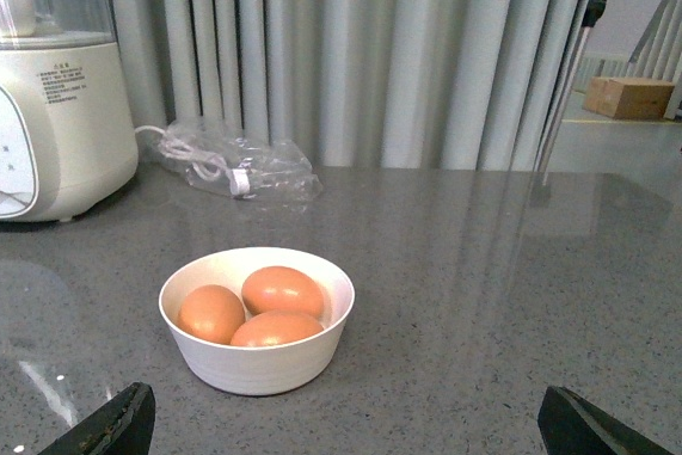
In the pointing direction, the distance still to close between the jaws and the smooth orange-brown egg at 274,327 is 0.144 metres.
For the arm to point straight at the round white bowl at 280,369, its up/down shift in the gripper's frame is 0.096 metres down.
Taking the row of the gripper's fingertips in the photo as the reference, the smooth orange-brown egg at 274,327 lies above it.
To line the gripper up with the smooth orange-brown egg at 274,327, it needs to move 0.023 metres left.
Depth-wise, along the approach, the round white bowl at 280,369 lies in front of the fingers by 0.127 metres.
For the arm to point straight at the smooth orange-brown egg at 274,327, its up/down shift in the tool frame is 0.080 metres down.
